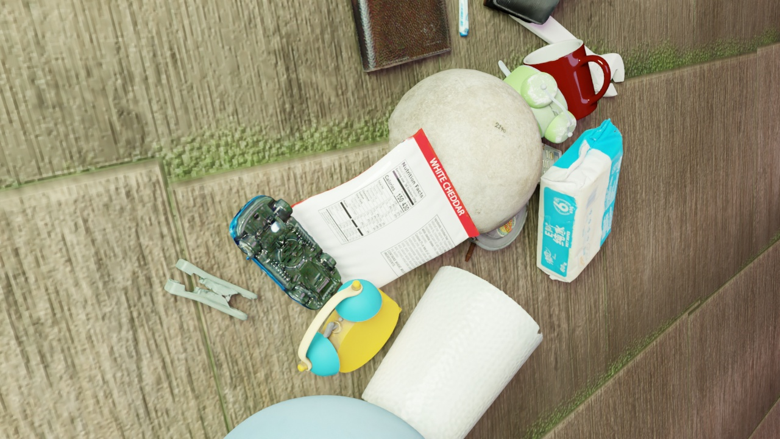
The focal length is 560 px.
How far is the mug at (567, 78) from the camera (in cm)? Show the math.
Opposite edges: (538, 48), (596, 109)
Real size ~ 10.2 cm
Apparent size = sqrt((596 - 538)**2 + (109 - 48)**2) = 84 px
Distance = focal length * real size / apparent size = 560 * 10.2 / 84 = 68.0 cm
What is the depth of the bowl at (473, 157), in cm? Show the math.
Opposite edges: (410, 88), (528, 202)
Real size ~ 16.6 cm
Apparent size = sqrt((528 - 410)**2 + (202 - 88)**2) = 164 px
Distance = focal length * real size / apparent size = 560 * 16.6 / 164 = 56.7 cm
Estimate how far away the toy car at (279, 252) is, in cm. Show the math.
Opposite edges: (245, 204), (326, 302)
Real size ~ 11.1 cm
Apparent size = sqrt((326 - 245)**2 + (302 - 204)**2) = 127 px
Distance = focal length * real size / apparent size = 560 * 11.1 / 127 = 48.9 cm
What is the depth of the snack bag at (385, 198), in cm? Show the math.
Opposite edges: (324, 252), (449, 178)
Real size ~ 13.9 cm
Apparent size = sqrt((449 - 324)**2 + (252 - 178)**2) = 145 px
Distance = focal length * real size / apparent size = 560 * 13.9 / 145 = 53.7 cm
